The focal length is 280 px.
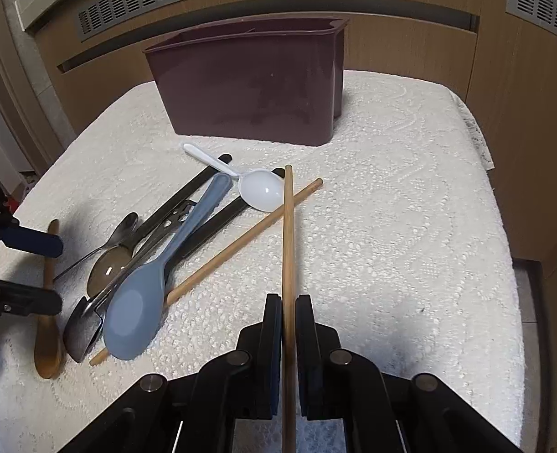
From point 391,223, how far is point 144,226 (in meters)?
0.180

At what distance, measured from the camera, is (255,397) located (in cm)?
6.9

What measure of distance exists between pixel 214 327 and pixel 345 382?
96 mm

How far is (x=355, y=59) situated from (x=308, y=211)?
30.4 centimetres

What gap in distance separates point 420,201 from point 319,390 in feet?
0.537

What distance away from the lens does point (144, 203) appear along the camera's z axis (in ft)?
0.726

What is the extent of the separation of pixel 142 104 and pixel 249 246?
34.0 cm

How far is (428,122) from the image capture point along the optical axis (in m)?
0.254

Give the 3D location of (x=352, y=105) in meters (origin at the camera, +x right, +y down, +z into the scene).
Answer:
(0.081, -0.135, 0.286)

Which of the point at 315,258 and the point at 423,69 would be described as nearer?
the point at 315,258

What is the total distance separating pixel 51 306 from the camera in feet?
0.402

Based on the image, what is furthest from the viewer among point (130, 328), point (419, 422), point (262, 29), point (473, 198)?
point (262, 29)

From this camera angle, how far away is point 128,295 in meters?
0.142

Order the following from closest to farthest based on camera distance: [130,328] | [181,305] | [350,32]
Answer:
[130,328] → [181,305] → [350,32]

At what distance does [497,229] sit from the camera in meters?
0.161

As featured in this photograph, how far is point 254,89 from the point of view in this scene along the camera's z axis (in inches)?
8.38

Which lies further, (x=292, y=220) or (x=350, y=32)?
(x=350, y=32)

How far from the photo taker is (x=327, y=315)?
0.475 ft

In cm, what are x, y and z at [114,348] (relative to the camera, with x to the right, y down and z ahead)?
(-9.7, 7.1, 13.3)

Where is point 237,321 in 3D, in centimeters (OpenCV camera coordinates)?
(-2.3, 5.3, 14.8)

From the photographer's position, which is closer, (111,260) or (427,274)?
(427,274)

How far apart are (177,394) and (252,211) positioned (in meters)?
0.146

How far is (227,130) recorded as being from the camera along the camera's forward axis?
0.260 m
